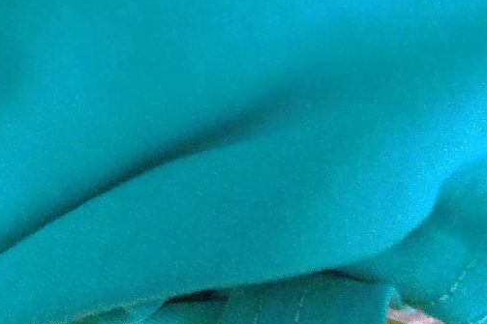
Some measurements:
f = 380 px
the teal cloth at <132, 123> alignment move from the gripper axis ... 1.1 centimeters to the left, 5.2 centimeters up
